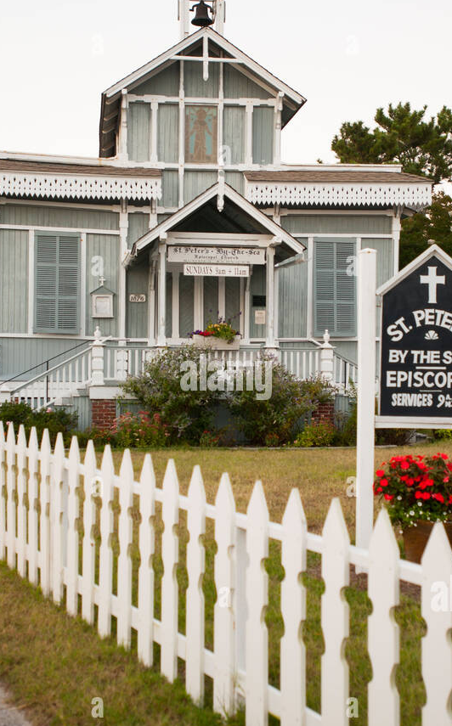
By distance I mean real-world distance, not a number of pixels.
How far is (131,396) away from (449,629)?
13.9m

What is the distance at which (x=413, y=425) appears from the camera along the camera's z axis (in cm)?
630

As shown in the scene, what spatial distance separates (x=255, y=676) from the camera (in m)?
3.61

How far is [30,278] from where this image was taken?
1902cm

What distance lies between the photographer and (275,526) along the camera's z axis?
367cm

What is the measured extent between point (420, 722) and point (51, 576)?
2885 mm

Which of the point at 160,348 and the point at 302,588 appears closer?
the point at 302,588

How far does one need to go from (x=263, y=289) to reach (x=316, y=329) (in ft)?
5.08

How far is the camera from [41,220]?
754 inches

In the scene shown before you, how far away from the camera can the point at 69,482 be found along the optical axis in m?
5.55

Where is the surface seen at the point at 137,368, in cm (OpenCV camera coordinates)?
(-172, 10, 1718)

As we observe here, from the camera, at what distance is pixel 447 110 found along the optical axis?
41757mm

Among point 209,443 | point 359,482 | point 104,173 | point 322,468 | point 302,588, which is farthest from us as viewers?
point 104,173

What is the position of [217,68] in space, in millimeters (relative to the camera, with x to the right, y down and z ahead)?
(-201, -6641, 20443)

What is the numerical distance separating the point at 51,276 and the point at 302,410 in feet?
21.3

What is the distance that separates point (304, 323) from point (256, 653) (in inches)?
656

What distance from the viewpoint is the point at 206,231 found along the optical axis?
18797 mm

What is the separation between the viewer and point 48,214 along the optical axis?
63.0 feet

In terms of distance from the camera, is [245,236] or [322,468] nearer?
[322,468]

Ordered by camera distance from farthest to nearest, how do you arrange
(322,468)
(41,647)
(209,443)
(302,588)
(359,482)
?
(209,443)
(322,468)
(359,482)
(41,647)
(302,588)

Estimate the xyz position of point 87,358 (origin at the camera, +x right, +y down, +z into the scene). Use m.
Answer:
(-2.75, -0.08, 17.57)

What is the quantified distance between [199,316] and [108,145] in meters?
6.86

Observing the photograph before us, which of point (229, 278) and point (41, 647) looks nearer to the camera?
point (41, 647)
